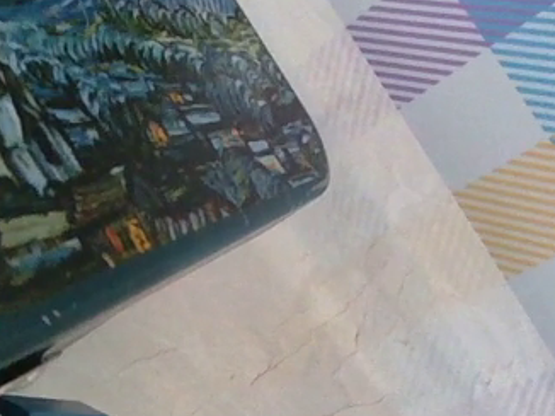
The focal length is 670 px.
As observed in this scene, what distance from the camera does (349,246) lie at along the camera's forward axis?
1.056 feet

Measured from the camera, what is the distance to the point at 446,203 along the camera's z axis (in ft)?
1.716

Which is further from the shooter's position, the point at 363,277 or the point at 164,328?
the point at 363,277

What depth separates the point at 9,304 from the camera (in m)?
0.060

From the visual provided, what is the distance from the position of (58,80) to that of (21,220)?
0.070ft

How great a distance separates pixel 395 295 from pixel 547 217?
30.6 centimetres

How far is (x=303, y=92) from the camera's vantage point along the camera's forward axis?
392 millimetres

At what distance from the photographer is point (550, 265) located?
0.599 m

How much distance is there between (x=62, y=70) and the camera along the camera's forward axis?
0.262ft

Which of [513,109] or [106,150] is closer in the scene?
[106,150]

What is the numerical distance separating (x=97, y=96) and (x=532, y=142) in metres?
0.560

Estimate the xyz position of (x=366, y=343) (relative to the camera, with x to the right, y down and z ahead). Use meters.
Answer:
(0.037, 0.056, 0.281)

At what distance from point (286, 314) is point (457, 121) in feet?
1.362

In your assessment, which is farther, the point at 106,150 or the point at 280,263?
the point at 280,263

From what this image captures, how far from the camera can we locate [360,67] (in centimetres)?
53.3

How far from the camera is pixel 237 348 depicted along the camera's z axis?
0.203m

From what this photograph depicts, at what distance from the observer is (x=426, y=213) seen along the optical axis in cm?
46.4

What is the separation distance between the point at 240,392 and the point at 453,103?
469 millimetres

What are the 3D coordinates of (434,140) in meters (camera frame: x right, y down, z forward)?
(0.135, -0.057, 0.620)

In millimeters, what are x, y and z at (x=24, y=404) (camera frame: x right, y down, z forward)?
(-32, 25, 80)

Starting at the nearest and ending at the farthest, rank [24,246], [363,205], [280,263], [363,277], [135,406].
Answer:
[24,246] → [135,406] → [280,263] → [363,277] → [363,205]

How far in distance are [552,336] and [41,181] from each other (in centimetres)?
60.6

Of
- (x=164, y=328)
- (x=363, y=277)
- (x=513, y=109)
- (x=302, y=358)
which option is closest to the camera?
(x=164, y=328)
